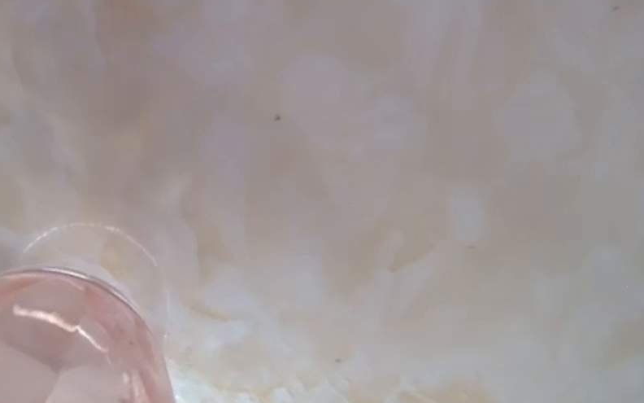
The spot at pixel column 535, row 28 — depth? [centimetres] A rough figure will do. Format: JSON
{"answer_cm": 18}

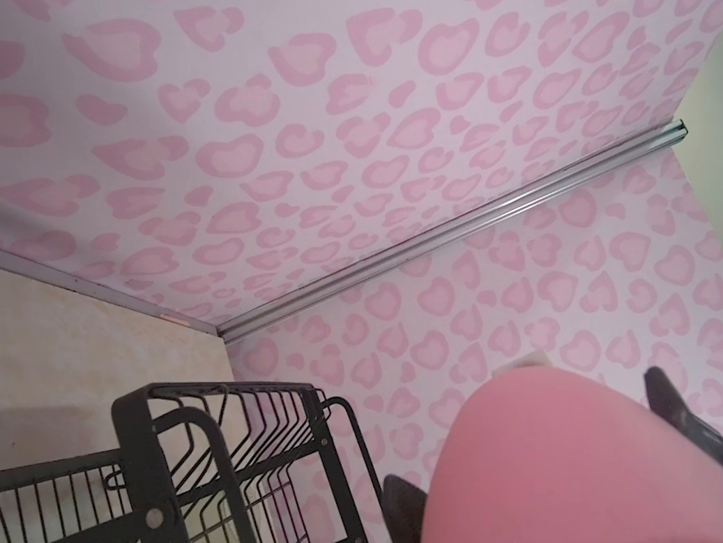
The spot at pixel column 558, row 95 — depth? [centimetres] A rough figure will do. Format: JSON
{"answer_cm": 68}

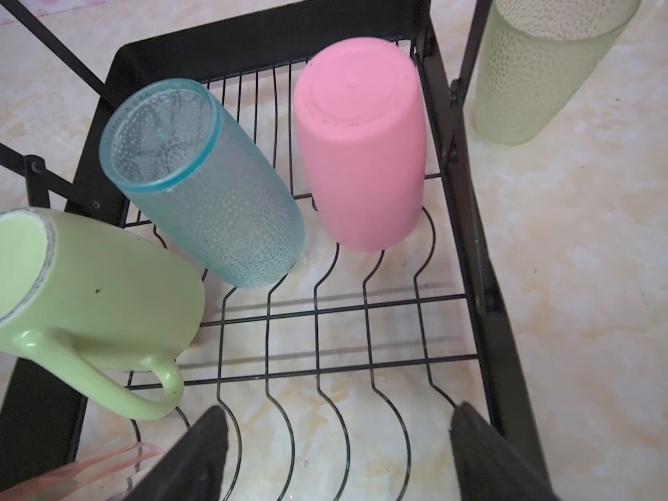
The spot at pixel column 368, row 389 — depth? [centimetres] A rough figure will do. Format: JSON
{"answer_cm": 21}

